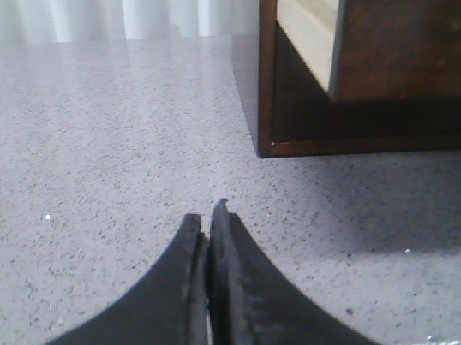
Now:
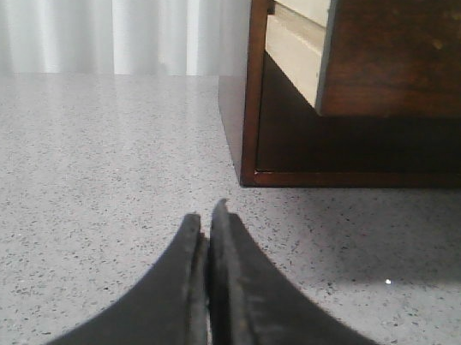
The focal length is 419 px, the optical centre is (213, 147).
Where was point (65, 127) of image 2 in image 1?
[82, 101]
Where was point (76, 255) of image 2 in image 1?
[103, 235]
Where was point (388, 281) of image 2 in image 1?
[408, 250]
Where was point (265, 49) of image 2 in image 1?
[276, 19]
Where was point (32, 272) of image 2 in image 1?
[63, 254]
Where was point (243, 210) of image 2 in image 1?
[262, 182]
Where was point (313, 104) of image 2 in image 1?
[326, 90]
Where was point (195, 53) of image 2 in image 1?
[207, 13]
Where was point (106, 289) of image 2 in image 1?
[133, 268]
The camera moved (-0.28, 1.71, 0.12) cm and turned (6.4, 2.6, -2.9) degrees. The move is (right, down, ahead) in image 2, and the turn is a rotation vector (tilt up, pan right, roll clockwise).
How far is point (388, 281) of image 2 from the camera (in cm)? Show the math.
In image 1: (408, 250)
Lens distortion: small
Corrected for the turn = (408, 250) rotated by (-6.4, -2.6, 2.9) degrees = (385, 308)
Parallax in y = 308 - 281 = 27 px
Pixels from centre = 308 - 147 = 161 px
Depth = (focal length * move down - pixels from centre * move ahead) / parallax = (419 * 1.71 - 161 * 0.12) / 27 = (716.49 - 19.32) / 27 = 697.17 / 27 = 25.8 cm
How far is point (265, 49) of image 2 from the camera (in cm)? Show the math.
In image 1: (276, 19)
Lens distortion: small
Corrected for the turn = (276, 19) rotated by (-6.4, -2.6, 2.9) degrees = (260, 72)
Parallax in y = 72 - 49 = 23 px
Pixels from centre = 72 - 147 = -75 px
Depth = (focal length * move down - pixels from centre * move ahead) / parallax = (419 * 1.71 - (-75) * 0.12) / 23 = (716.49 - (-9)) / 23 = 725.49 / 23 = 31.5 cm
